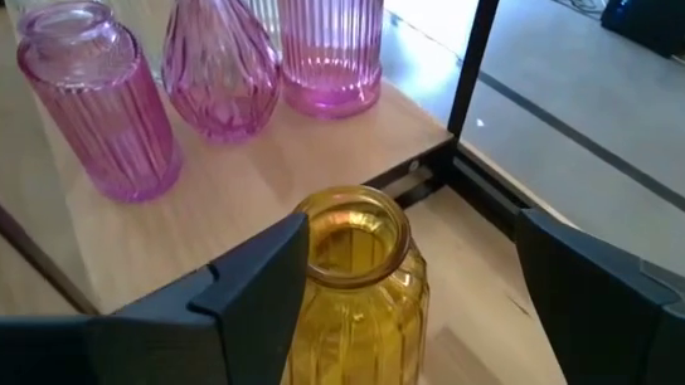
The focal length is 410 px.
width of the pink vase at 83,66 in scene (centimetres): 4.4
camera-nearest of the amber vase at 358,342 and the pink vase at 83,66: amber vase
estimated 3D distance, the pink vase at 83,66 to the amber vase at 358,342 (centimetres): 14.8
